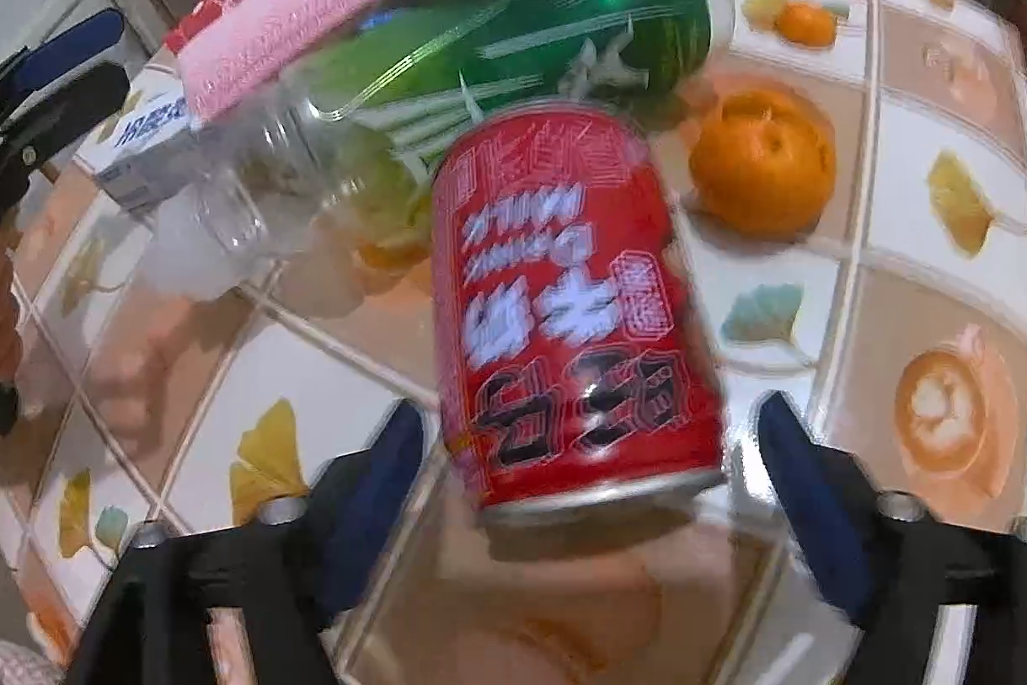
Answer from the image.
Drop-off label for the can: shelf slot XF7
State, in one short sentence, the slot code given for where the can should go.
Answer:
The can should go in shelf slot XF7.
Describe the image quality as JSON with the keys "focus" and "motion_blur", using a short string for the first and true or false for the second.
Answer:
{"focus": "soft", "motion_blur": true}
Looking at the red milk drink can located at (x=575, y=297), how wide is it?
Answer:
approximately 5.6 centimeters
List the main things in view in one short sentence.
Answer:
In view are a red can, a clear and green plastic bottle, orange citrus fruit, a pink item, a white box and black and blue gripper parts on a patterned surface.
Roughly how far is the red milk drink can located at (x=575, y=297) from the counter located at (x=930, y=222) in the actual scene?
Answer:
approximately 15.8 centimeters
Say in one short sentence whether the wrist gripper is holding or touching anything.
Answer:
The gripper's jaws are open on either side of a red can and don't appear to be holding anything.
